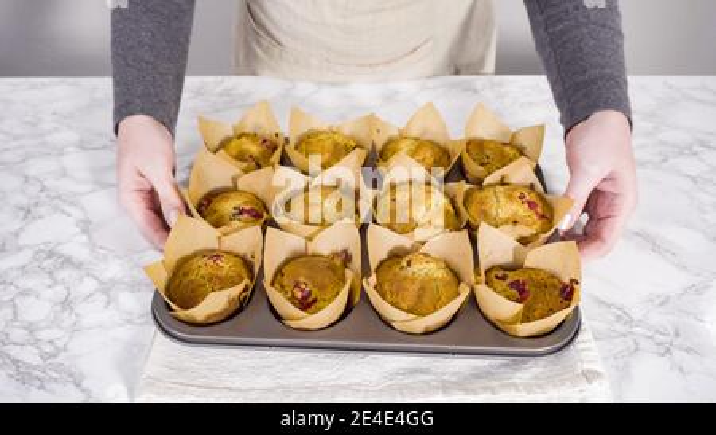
[INFO] 3D dist the muffin seen at <532, 290> to the folded cloth seen at <368, 376>: 156 mm.
[INFO] the parchment paper liner seen at <202, 241> camera distance: 1040 mm.
[INFO] distance camera to the muffin seen at <532, 290>: 1000 mm.
[INFO] the folded cloth seen at <368, 376> depth estimate: 981 mm.
